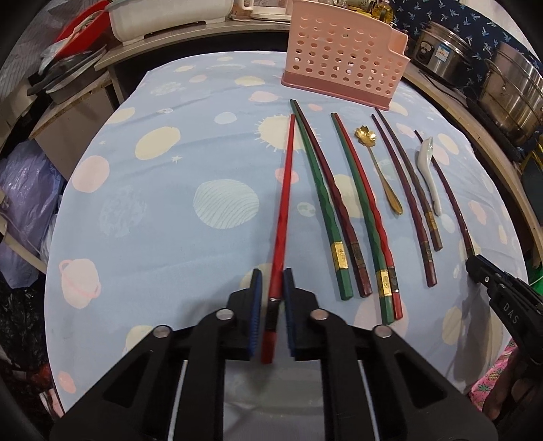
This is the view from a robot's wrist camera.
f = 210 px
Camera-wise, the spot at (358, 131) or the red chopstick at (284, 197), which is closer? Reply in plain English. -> The red chopstick at (284, 197) is in front.
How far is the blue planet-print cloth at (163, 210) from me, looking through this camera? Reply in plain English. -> I'd say 14.6 centimetres.
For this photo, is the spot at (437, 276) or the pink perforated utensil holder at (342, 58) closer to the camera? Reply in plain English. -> The spot at (437, 276) is closest.
